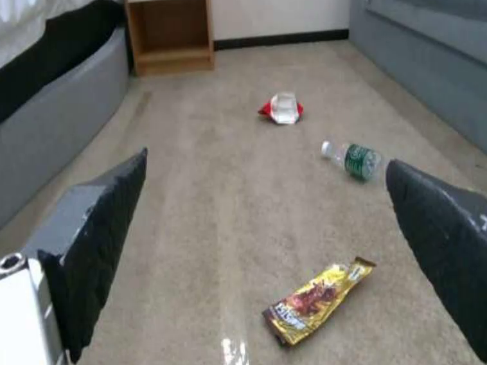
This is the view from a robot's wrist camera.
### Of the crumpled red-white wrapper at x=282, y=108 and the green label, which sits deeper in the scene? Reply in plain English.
Checking the crumpled red-white wrapper at x=282, y=108 against the green label, the farther from the camera turns out to be the crumpled red-white wrapper.

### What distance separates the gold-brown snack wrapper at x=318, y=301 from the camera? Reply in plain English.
The gold-brown snack wrapper at x=318, y=301 appears at a camera distance of 56.6cm.

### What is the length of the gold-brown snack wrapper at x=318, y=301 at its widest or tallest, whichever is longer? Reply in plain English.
The estimate for the length of the gold-brown snack wrapper at x=318, y=301 is 20.9cm.

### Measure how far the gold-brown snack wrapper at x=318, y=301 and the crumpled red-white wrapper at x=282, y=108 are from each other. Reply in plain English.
Taking depth into account, the gold-brown snack wrapper at x=318, y=301 and the crumpled red-white wrapper at x=282, y=108 are 63.8cm apart.

